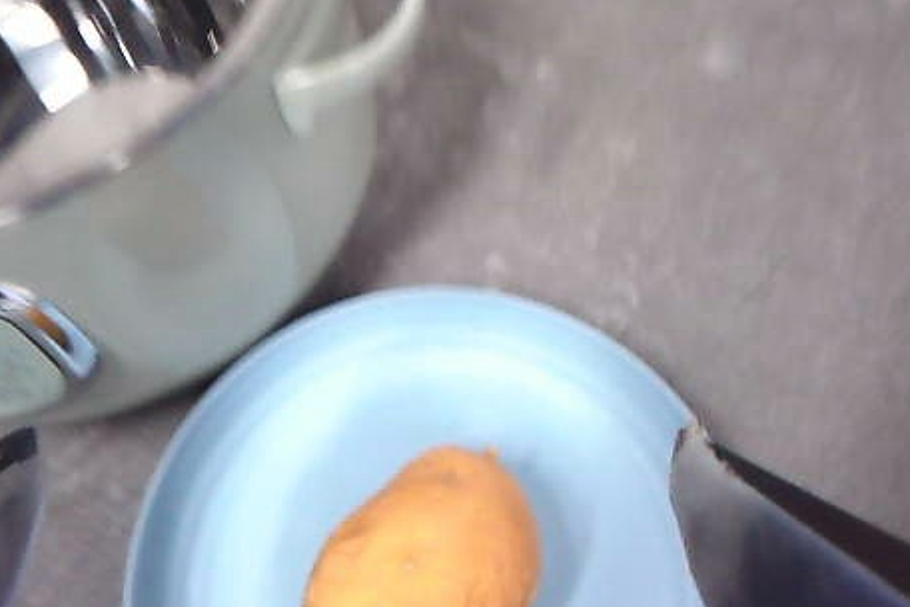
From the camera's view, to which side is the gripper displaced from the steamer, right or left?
Right.

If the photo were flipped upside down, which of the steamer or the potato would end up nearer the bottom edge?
The steamer.

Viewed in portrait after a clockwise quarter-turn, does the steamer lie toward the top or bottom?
Top.

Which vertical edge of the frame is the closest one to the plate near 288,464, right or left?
Left.

